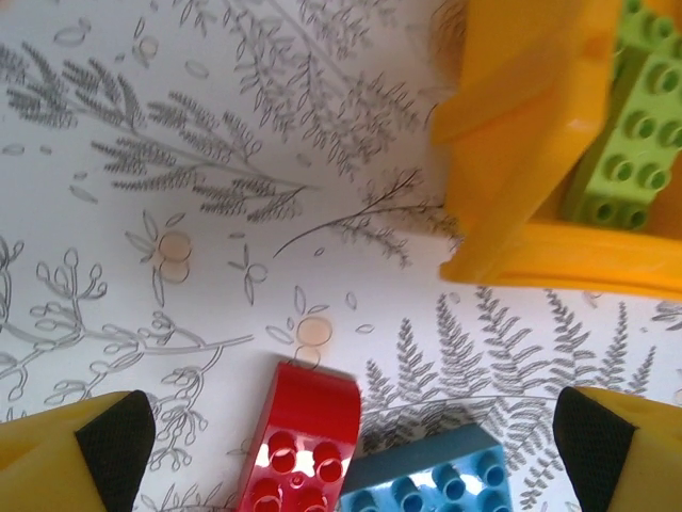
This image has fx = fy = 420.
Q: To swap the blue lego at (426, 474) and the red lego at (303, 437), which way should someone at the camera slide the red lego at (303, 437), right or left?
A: Right.
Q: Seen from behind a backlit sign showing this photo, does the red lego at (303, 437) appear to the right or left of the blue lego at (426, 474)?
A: Right.
